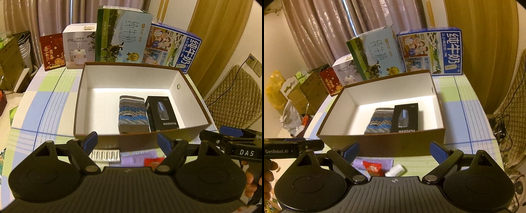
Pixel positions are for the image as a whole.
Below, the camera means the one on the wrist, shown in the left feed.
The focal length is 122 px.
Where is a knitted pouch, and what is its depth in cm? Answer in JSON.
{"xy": [133, 115], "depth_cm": 36.7}
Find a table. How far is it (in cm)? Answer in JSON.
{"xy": [49, 105], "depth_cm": 36.0}
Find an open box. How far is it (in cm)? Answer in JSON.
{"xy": [193, 105], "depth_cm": 35.0}
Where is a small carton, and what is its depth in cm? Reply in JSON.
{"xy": [161, 113], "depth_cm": 35.9}
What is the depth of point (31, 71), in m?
1.143
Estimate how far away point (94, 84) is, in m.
0.422
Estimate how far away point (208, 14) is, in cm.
42.1
